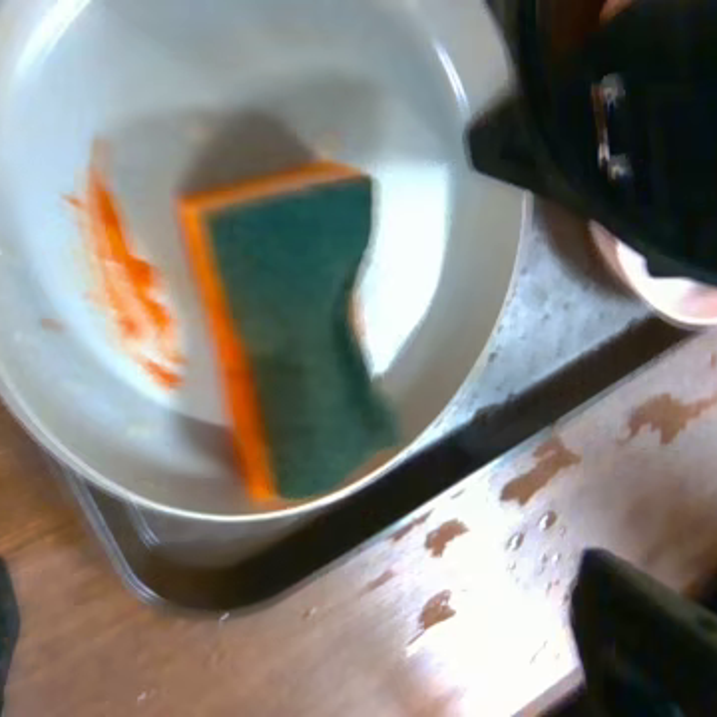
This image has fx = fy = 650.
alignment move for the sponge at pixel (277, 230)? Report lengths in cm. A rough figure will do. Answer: Left 1 cm; up 2 cm.
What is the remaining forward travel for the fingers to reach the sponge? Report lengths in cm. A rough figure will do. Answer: 12 cm.
